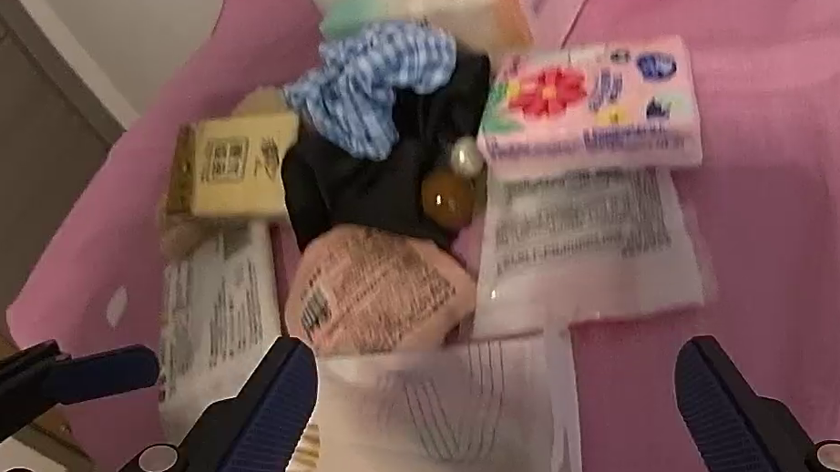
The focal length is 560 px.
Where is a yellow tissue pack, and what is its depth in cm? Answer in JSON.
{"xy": [235, 165], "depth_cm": 25.6}
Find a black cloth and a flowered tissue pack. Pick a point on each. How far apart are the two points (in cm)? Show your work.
Black cloth: pixel (376, 183), depth ~ 21.3 cm
Flowered tissue pack: pixel (595, 101), depth ~ 18.1 cm
Offset in the image plane ~ 8.3 cm
Depth offset = 21.3 - 18.1 = 3.2 cm
Straight-line distance = sqrt(offset in the image plane**2 + depth offset**2) = sqrt(8.3**2 + 3.2**2) = 8.9 cm
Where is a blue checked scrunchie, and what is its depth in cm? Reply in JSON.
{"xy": [372, 83], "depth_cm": 20.3}
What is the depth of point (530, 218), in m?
0.196
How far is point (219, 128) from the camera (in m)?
0.264
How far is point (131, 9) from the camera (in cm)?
92.4
